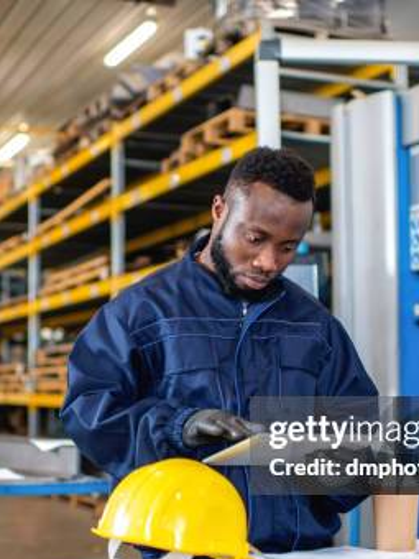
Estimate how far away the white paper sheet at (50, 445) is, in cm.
469.5
